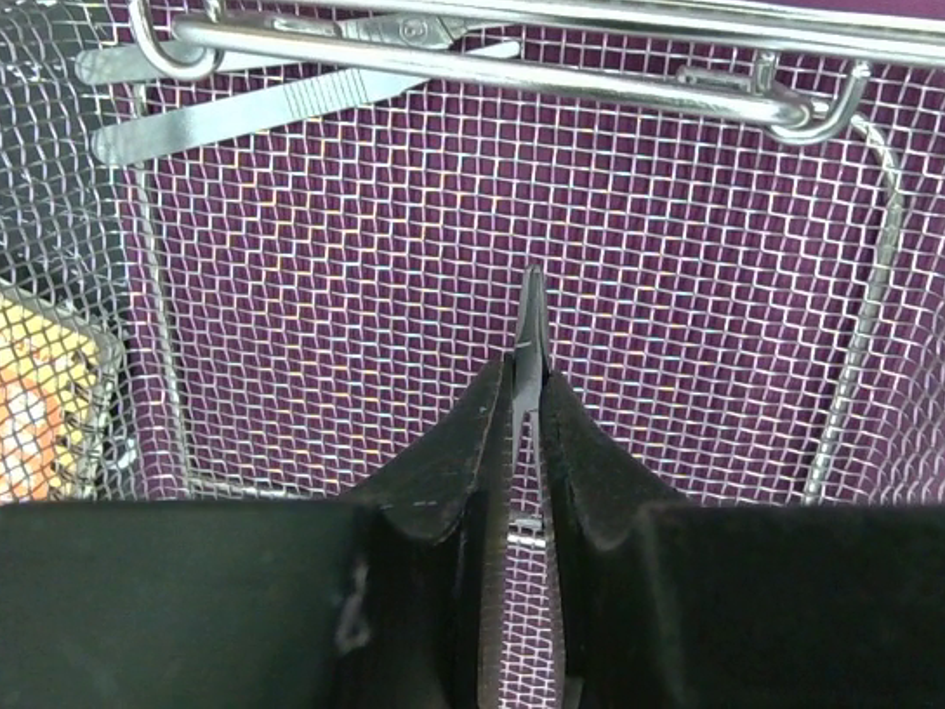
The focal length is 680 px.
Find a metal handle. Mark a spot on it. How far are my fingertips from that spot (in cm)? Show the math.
Where the fingertips would meet: at (526, 382), depth ≈ 14.9 cm
Metal handle: at (228, 35), depth ≈ 11.4 cm
Ahead = object depth - fingertip depth = 11.4 - 14.9 = -3.5 cm
Right of the fingertips ≈ -5.0 cm
Down from the fingertips ≈ -6.3 cm
Distance = √(ahead² + right² + down²) = √((-3.5)² + (-5.0)² + (-6.3)²) = 8.8 cm
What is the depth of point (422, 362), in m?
0.210
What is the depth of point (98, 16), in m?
0.180
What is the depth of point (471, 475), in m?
0.085
